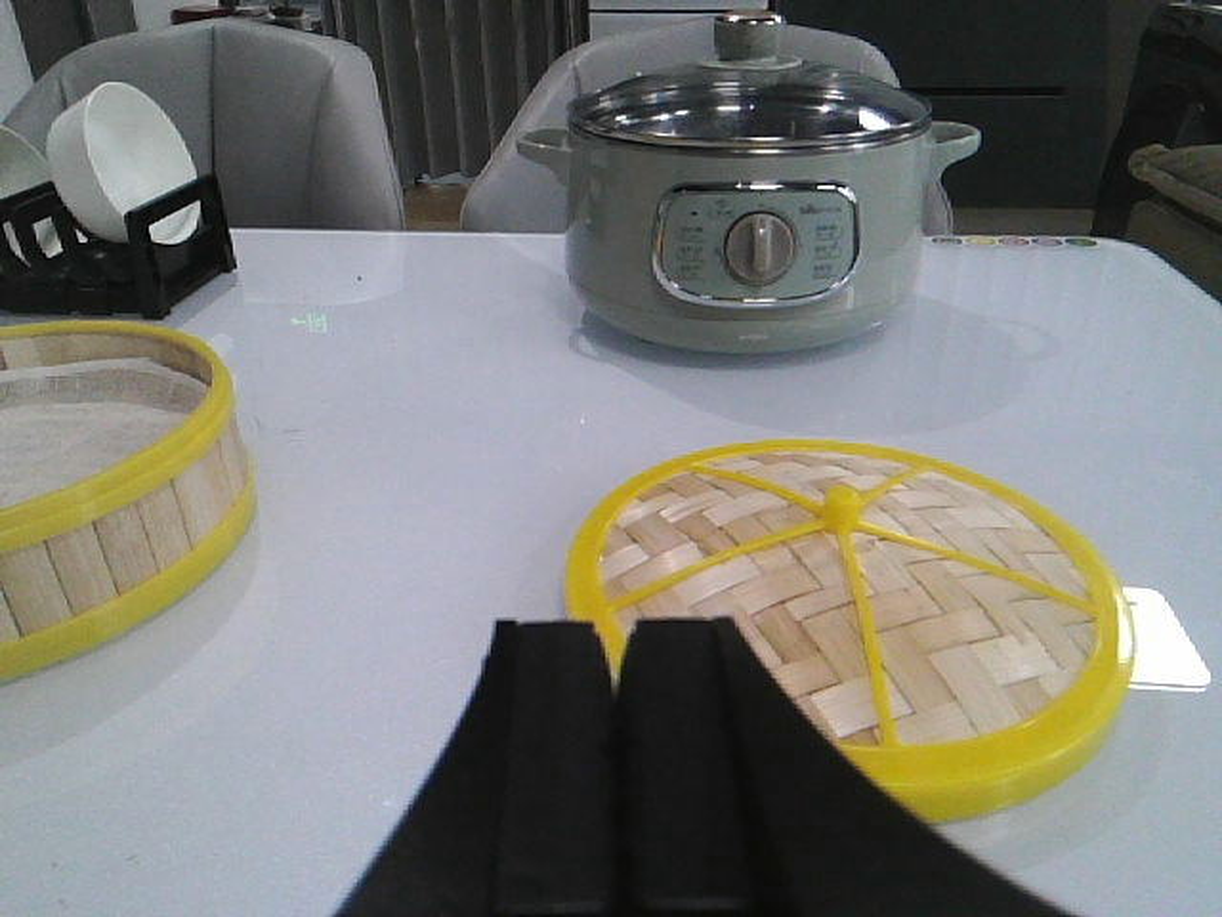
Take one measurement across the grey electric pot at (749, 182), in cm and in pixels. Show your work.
Real size ≈ 20.6 cm
Edges: (645, 336), (802, 61)
Apparent size = √((802 − 645)² + (336 − 61)²) = 317 px
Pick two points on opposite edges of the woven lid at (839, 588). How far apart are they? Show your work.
Real size ≈ 21.5 cm
Edges: (626, 483), (1109, 722)
Apparent size = √((1109 − 626)² + (722 − 483)²) = 539 px
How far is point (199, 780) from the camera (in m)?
0.319
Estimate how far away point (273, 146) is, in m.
0.989
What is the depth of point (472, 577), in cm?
41.4
